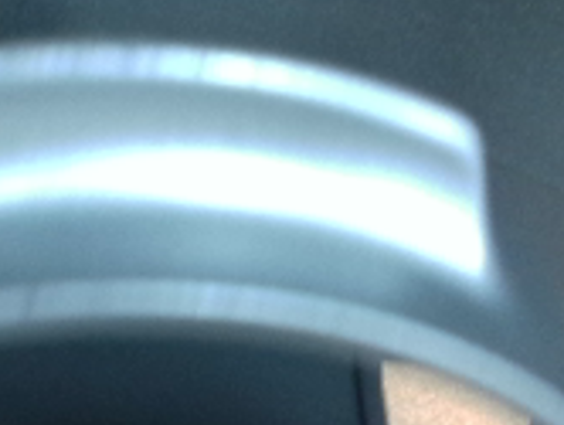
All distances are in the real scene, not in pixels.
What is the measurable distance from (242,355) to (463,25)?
19.6 cm

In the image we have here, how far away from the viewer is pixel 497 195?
43.8 cm

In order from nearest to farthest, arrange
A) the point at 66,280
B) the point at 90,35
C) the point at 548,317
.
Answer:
1. the point at 66,280
2. the point at 90,35
3. the point at 548,317

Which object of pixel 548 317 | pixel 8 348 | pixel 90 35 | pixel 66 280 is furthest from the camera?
pixel 548 317

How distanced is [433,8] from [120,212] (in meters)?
0.303

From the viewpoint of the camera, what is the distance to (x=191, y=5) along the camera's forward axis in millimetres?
362

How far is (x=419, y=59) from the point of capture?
0.386m

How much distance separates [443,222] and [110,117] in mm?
29

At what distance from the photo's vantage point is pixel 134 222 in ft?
0.251

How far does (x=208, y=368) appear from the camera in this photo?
20.7cm

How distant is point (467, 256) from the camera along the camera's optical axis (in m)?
0.088

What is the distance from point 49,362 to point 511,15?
0.220 m

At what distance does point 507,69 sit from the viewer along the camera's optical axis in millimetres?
376

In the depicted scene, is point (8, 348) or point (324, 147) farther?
point (8, 348)

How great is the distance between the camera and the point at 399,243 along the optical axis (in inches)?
3.28

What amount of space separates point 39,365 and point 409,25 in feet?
0.721

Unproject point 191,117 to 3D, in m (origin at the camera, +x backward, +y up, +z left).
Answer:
(-0.080, 0.007, 0.007)

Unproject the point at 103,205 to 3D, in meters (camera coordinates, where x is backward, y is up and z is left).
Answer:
(-0.077, 0.000, 0.013)

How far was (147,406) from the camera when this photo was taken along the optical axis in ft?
0.654

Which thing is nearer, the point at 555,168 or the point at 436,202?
the point at 436,202

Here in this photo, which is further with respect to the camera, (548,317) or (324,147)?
(548,317)

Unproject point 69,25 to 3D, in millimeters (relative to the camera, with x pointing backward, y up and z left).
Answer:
(-359, 66, 74)
